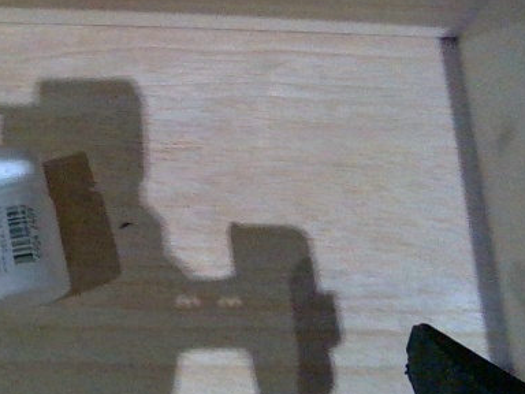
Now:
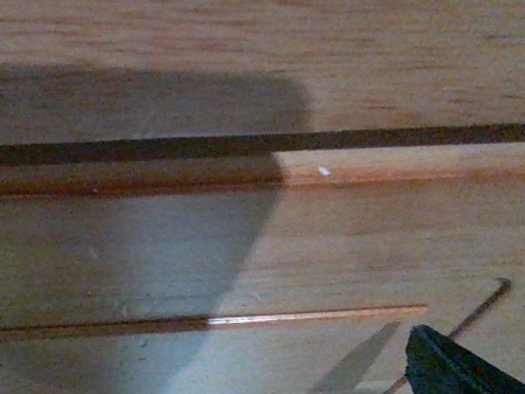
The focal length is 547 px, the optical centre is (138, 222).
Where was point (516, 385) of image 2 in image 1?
on the gripper
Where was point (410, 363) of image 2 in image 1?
on the gripper
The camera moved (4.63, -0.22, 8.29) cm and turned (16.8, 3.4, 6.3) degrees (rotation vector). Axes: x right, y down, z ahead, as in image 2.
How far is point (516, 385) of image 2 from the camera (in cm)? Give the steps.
Match in image 1: it moves with the camera, so can't triangulate
Depth ≈ 8.1 cm
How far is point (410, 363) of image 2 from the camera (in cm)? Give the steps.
Match in image 1: it moves with the camera, so can't triangulate
Depth ≈ 10.1 cm
